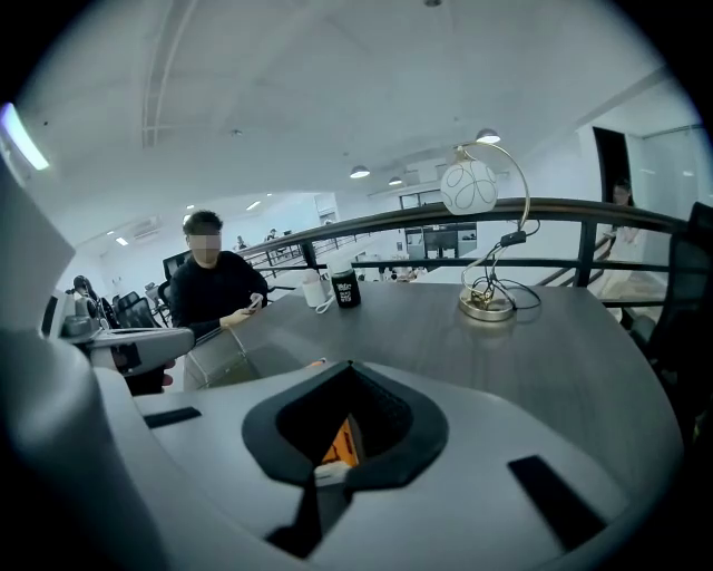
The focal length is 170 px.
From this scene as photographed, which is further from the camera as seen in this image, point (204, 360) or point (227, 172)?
point (227, 172)

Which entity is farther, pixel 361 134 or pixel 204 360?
pixel 361 134

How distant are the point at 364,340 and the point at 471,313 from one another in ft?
0.903

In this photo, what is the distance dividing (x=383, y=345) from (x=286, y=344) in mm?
261

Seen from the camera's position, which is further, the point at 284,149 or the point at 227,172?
the point at 284,149

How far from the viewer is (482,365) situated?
0.243 meters

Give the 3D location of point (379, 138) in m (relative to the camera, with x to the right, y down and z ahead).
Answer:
(0.623, -3.569, 3.464)

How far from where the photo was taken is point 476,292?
397mm

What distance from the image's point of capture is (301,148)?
306.5cm

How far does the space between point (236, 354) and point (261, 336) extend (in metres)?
0.094

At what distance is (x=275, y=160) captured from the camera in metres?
2.906

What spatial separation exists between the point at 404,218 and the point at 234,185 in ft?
12.150

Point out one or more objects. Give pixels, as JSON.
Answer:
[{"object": "small white scrap", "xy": [325, 472]}]

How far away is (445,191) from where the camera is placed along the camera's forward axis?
32.2 centimetres

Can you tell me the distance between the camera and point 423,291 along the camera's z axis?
53.9 cm

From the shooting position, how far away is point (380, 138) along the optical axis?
11.380 ft

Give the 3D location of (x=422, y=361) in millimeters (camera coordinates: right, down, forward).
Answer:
(131, 154, 292)

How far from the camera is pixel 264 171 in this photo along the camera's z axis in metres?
2.937
